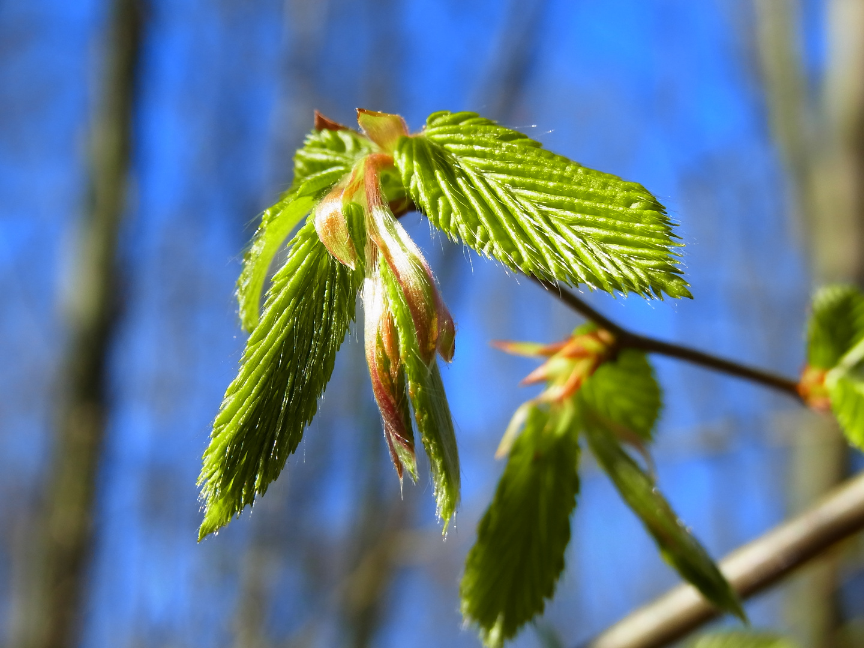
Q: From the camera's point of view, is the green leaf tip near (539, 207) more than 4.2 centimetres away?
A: yep
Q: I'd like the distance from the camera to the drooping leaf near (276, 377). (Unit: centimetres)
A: roughly 8.2 centimetres
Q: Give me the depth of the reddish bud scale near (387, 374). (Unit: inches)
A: roughly 3.3 inches
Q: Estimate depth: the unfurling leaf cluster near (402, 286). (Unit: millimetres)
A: roughly 84 millimetres
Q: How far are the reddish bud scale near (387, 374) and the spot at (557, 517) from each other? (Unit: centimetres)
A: roughly 4.1 centimetres
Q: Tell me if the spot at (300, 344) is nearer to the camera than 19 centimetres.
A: yep
